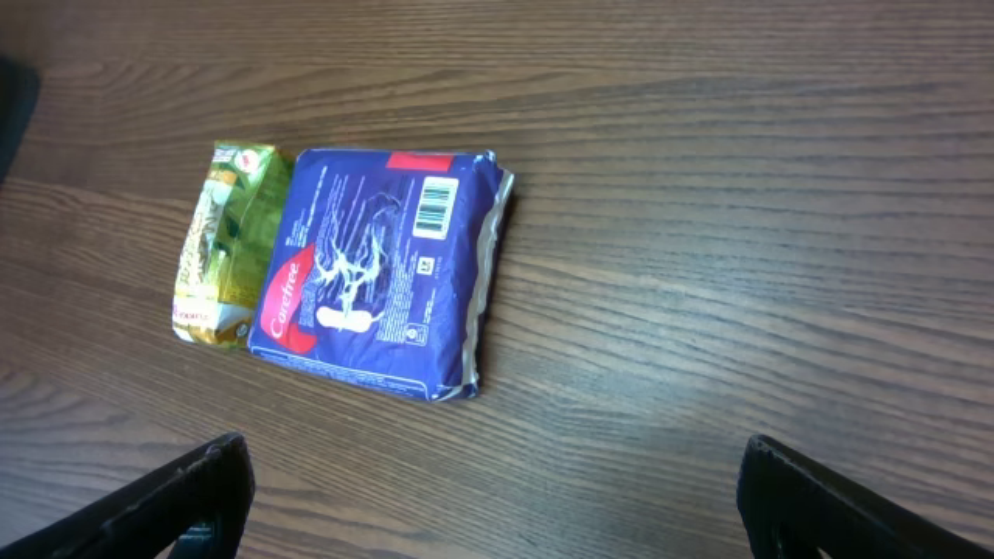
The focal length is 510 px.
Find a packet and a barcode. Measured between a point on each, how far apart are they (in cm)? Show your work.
Packet: at (381, 266), depth ≈ 25.7 cm
Barcode: at (432, 218), depth ≈ 25.6 cm
Difference in the image plane ≈ 3.6 cm
Depth difference = 25.7 - 25.6 = 0.1 cm
Straight-line distance = sqrt(difference in the image plane^2 + depth difference^2) = sqrt(3.6^2 + 0.1^2) = 3.6 cm
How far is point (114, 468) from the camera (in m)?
0.36
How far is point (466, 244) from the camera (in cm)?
25.4
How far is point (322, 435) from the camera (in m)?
0.31
